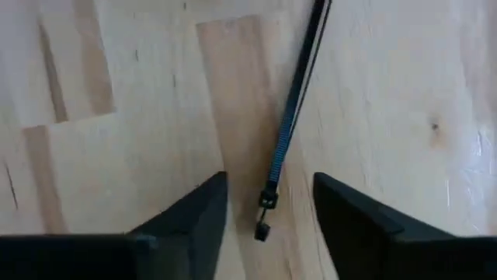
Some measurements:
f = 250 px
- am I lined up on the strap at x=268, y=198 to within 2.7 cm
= yes
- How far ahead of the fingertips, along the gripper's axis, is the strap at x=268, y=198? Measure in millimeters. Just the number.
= 7
